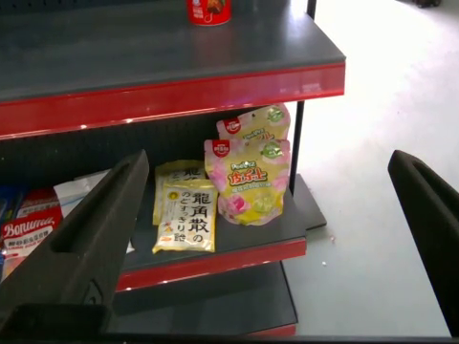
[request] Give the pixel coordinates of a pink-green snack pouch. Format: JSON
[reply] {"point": [249, 172]}
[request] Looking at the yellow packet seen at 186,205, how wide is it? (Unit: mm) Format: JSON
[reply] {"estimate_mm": 120}
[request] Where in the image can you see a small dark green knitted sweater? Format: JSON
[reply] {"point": null}
